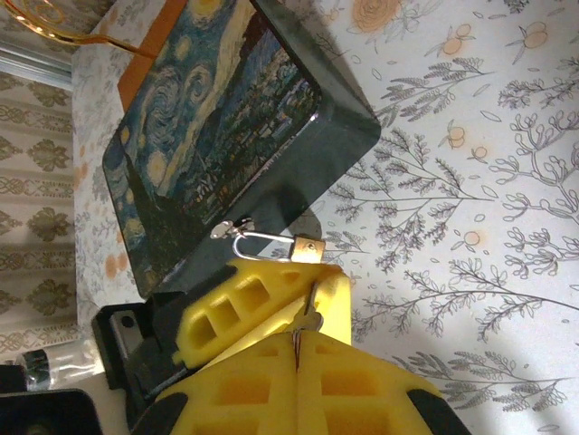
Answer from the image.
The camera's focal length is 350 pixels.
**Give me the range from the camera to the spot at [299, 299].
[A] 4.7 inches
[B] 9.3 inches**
A

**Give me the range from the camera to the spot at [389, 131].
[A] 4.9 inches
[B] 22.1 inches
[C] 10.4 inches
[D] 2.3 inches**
C

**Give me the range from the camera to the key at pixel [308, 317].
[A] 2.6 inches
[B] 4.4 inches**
B

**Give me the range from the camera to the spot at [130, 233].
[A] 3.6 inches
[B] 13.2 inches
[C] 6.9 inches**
B

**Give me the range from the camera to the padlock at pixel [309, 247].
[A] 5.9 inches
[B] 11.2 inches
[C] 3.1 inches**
B

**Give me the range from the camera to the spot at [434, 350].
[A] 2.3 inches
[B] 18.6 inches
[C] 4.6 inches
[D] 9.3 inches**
D

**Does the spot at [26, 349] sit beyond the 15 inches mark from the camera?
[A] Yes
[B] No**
A

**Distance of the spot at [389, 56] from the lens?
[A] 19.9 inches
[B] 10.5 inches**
B

